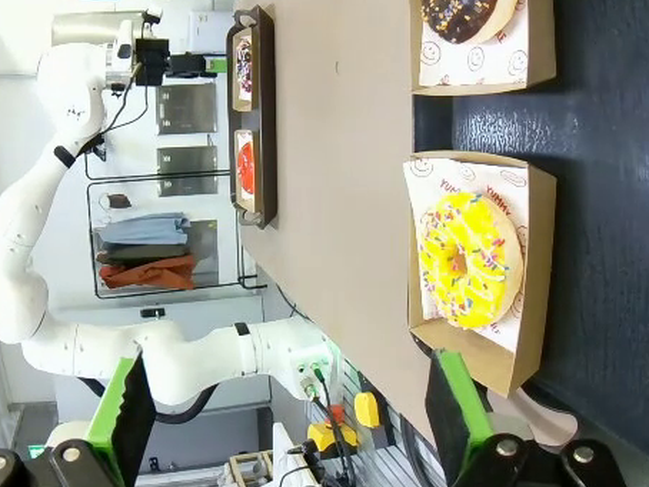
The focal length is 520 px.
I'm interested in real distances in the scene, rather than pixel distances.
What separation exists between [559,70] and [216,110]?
427.7 centimetres

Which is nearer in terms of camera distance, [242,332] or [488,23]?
[488,23]

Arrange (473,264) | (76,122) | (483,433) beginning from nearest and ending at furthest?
1. (483,433)
2. (473,264)
3. (76,122)

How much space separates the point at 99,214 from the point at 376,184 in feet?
13.463

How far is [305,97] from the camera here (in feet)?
2.316

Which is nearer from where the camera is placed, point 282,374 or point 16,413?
point 282,374

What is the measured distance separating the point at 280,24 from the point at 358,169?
35.4 centimetres

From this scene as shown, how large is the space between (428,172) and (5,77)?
4.337 m

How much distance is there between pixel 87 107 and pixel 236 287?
3.802 m

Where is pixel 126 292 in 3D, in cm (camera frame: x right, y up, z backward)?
(-172.9, -43.9, -430.5)

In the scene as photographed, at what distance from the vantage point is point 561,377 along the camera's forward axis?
0.973 ft

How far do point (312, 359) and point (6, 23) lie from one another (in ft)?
13.292

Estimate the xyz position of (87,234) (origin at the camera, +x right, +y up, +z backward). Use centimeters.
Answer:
(-201.2, 6.1, -410.2)

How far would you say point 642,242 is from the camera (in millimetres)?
234

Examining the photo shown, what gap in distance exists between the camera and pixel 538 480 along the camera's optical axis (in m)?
0.091

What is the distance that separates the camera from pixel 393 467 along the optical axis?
84.4 centimetres

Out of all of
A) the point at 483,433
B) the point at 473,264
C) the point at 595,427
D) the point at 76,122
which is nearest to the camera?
the point at 483,433

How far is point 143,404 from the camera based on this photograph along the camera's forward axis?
0.392 feet

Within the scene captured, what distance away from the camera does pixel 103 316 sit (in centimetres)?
427.7

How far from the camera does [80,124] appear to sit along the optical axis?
33.26 inches

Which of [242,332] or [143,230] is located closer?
[242,332]

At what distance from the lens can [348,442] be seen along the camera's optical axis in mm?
1002

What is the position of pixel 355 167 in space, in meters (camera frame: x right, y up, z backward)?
(0.035, 0.084, -0.574)
